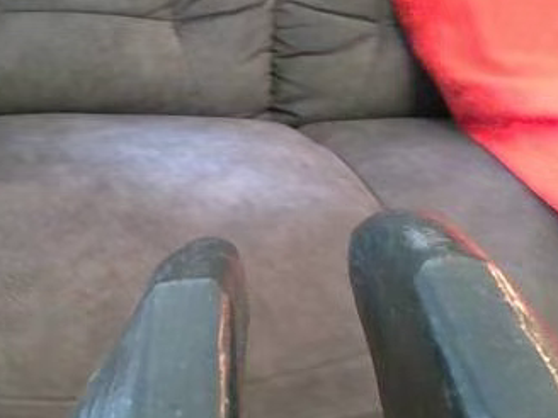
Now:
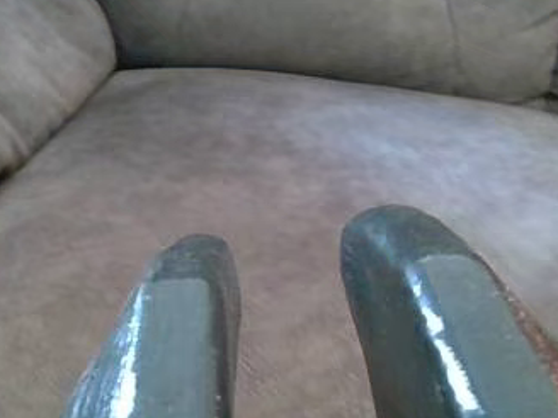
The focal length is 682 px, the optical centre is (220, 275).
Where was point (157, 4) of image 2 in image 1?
out of view
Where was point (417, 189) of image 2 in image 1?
[156, 173]
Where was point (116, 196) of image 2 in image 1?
out of view
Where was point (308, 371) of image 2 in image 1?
[85, 281]
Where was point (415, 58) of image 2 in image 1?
[166, 92]
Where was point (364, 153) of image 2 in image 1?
[122, 156]
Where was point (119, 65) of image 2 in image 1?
out of view
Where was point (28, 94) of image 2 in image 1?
out of view
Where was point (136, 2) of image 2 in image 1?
out of view
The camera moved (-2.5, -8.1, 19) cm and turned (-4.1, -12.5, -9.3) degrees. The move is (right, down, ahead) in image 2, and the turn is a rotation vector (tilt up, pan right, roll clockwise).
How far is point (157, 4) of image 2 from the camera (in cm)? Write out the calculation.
Same point in image 1: out of view, so can't triangulate
Depth by eye: about 63.4 cm
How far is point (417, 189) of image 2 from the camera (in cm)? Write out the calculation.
Same point in image 1: (156, 173)
Lens distortion: small
Without the rotation = (156, 173) rotated by (4.1, 12.5, 9.3) degrees = (327, 125)
Disparity in x = 327 - 417 = -90 px
Pixels from centre = 327 - 220 = 107 px
Depth = (focal length * move right - pixels from centre * move ahead) / disparity = (682 * (-2.5) - 107 * 19) / (-90) = (-1705 - 2033) / (-90) = -3738 / (-90) = 41.5 cm
